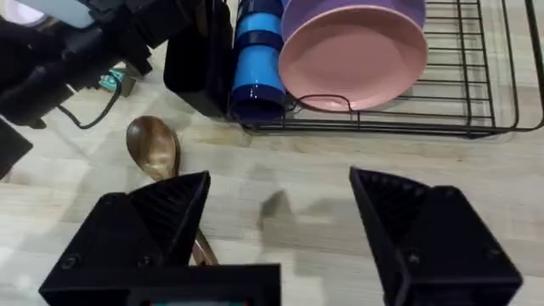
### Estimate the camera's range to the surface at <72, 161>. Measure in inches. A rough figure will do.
roughly 19 inches

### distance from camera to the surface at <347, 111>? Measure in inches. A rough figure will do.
roughly 18 inches

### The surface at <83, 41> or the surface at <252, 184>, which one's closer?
the surface at <83, 41>

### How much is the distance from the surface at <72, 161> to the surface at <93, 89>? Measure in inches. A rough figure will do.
roughly 5 inches

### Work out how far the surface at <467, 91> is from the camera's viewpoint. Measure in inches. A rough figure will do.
roughly 19 inches

